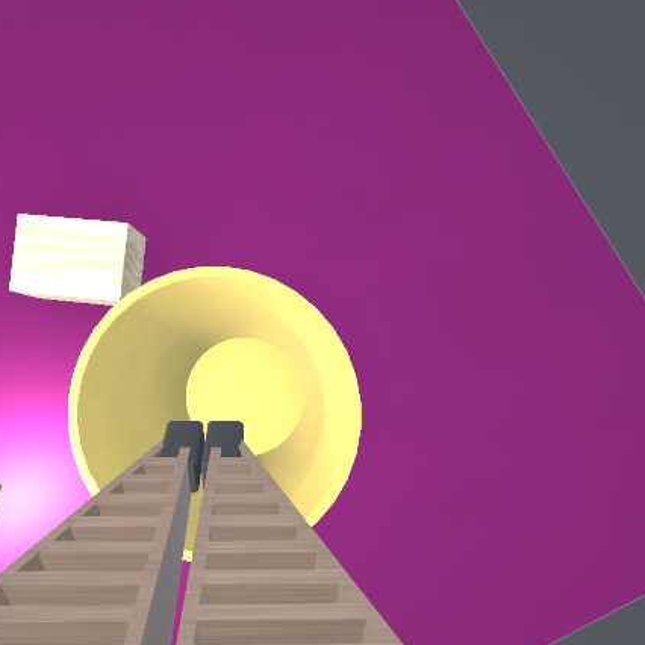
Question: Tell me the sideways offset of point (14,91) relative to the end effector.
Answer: Approximately 11.2 centimeters left.

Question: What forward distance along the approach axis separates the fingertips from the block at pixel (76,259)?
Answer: Approximately 11.0 centimeters.

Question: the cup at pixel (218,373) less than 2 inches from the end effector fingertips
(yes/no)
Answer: no

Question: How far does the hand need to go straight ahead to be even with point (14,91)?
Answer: 18.3 centimeters in the pointing direction.

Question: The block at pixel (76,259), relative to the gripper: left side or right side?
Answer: My answer: left.

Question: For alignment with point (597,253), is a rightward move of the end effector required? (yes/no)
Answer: yes

